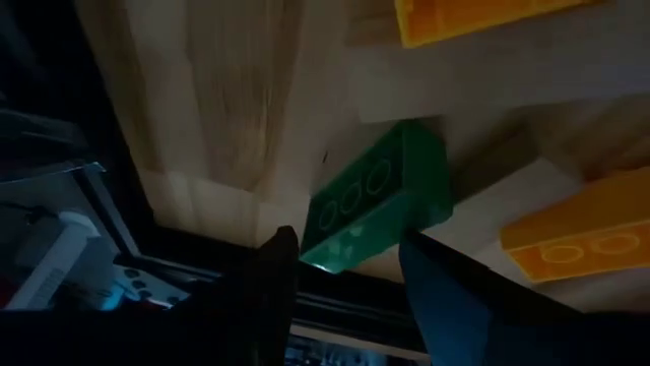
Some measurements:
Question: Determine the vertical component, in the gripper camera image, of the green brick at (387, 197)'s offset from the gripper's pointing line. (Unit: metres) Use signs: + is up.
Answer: +0.016

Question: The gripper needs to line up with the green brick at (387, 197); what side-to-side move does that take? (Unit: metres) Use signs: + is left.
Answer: -0.009

